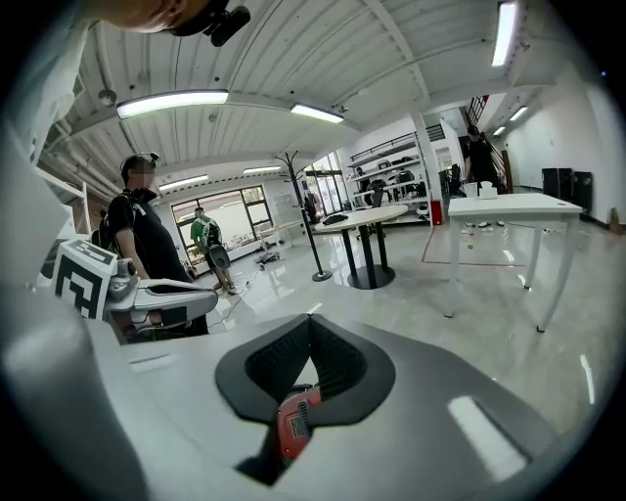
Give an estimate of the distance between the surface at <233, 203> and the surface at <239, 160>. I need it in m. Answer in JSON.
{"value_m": 2.21}
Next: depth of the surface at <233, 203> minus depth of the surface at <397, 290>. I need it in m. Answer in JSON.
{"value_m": 3.72}
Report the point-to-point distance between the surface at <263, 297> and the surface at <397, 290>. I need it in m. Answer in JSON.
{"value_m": 1.62}
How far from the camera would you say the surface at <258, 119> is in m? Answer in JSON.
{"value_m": 2.12}
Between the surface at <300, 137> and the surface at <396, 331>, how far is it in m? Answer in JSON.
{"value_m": 4.15}
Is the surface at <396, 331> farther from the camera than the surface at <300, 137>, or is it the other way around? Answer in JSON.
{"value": "surface at <300, 137>"}
